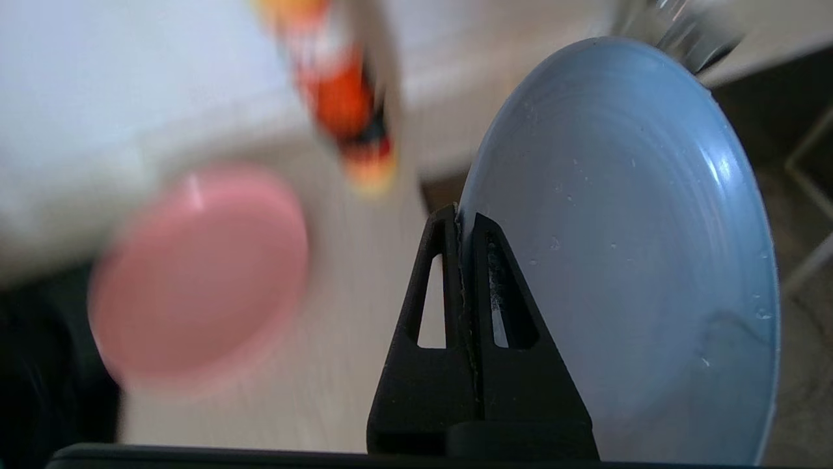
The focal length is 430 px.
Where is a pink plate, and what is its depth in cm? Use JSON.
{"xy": [195, 274], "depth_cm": 40.8}
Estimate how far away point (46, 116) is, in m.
0.411
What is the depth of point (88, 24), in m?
0.355
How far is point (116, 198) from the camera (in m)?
0.478
